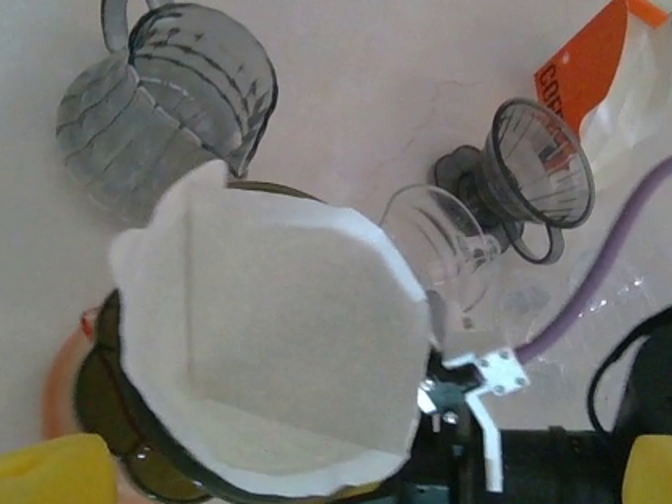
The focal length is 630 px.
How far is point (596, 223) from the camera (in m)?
0.621
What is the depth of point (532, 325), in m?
0.516
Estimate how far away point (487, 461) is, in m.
0.278
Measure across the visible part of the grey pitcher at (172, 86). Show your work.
Real span ≈ 11.8 cm
Endpoints: (117, 212), (207, 8)
Span in pixels = √((207 - 117)² + (212 - 8)²) = 223 px
